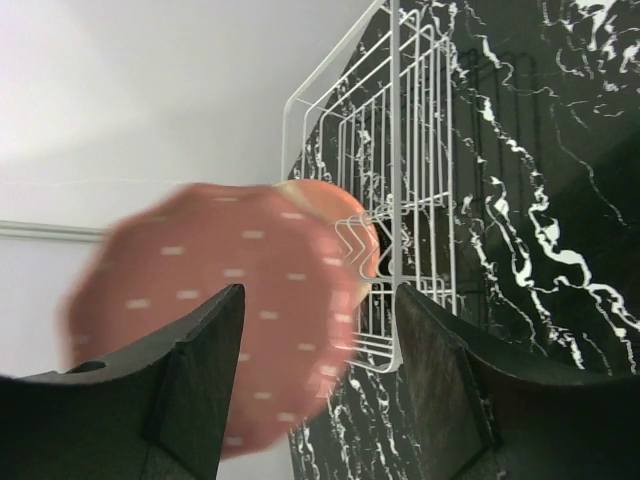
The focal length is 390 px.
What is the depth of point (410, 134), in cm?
54.5
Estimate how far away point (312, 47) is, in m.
0.693
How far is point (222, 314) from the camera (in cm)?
11.6
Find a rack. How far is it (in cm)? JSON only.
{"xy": [378, 142], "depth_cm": 61.7}
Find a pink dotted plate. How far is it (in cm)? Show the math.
Pixel: (214, 237)
Edge pixels: (109, 235), (336, 378)
Size in pixels = √((336 - 109)² + (378 - 235)²) = 268 px
Real size ≈ 19.3 cm
Depth = focal length × real size / size in pixels = 390 × 19.3 / 268 = 28.1 cm
